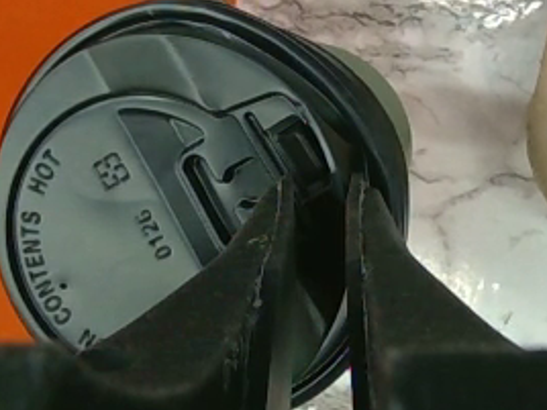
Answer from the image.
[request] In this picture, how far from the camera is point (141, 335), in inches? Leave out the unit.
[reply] 3.4
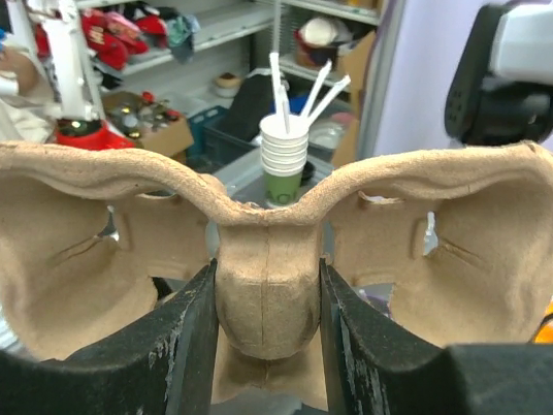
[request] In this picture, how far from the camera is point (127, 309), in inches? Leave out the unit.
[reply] 6.8
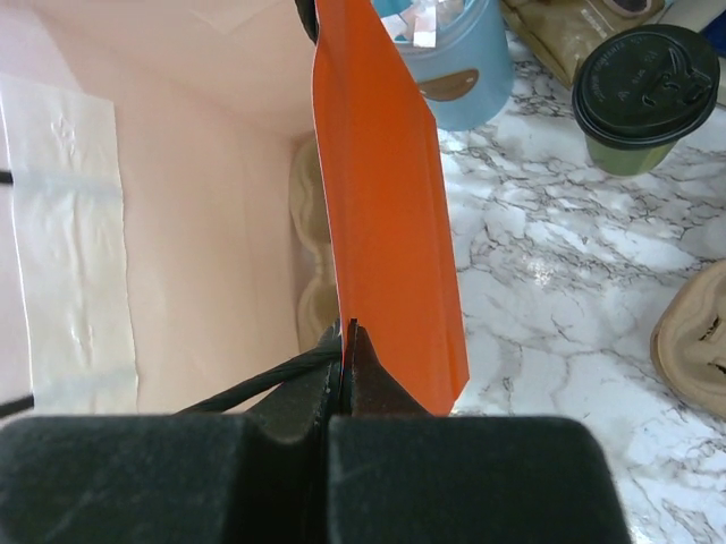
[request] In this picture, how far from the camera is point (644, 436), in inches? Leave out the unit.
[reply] 14.5
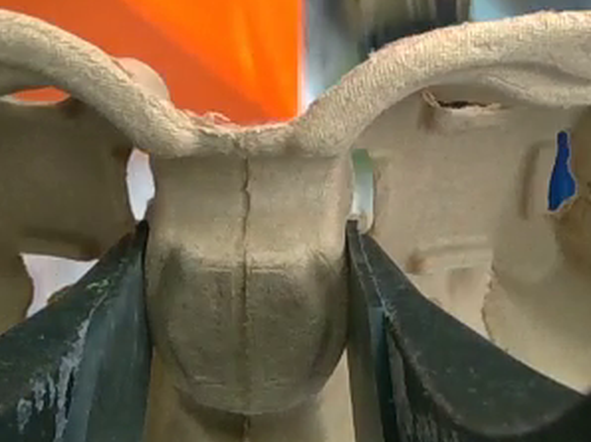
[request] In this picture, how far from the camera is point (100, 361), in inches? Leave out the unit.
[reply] 3.9
